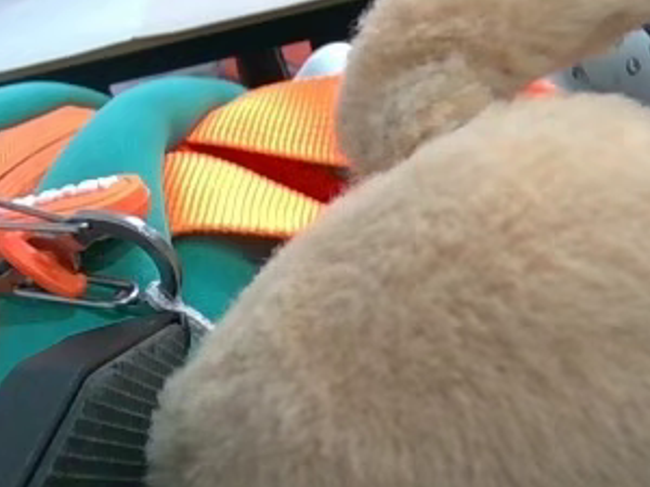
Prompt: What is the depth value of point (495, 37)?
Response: It's about 3.9 in away.

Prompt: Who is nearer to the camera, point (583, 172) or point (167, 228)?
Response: Looks like point (583, 172).

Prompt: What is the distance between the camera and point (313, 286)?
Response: About 3.1 in.

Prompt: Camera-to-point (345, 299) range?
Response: Maybe 2.9 in.

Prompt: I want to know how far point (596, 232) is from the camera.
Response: Depth: 2.7 in.

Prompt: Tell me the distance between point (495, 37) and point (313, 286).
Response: Around 1.6 in, point to point.

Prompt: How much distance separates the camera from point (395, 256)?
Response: That's 2.9 in.

